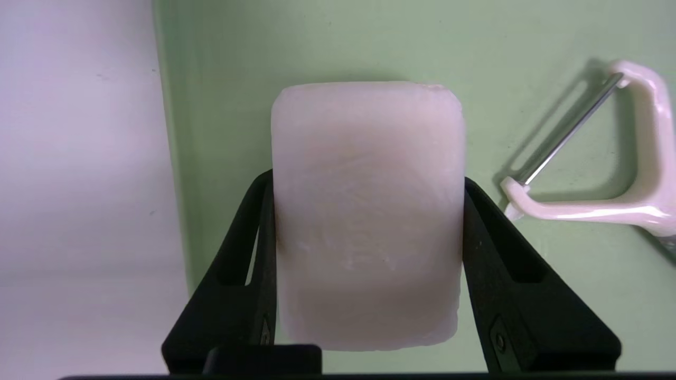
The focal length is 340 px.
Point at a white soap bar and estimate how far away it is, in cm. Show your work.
Position in the image: (369, 135)
Opposite edges: (367, 82), (371, 350)
Size in pixels = sqrt((371 - 367)^2 + (350 - 82)^2) = 268 px
Real size: about 8.9 cm
Depth = focal length * real size / size in pixels = 340 * 8.9 / 268 = 11.3 cm
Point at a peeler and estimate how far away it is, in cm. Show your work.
Position in the image: (644, 207)
Opposite edges: (588, 220), (632, 62)
Size in pixels = sqrt((632 - 588)^2 + (220 - 62)^2) = 164 px
Real size: about 6.2 cm
Depth = focal length * real size / size in pixels = 340 * 6.2 / 164 = 12.9 cm
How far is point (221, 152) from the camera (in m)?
0.144
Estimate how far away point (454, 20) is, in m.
0.134
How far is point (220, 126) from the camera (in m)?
0.143
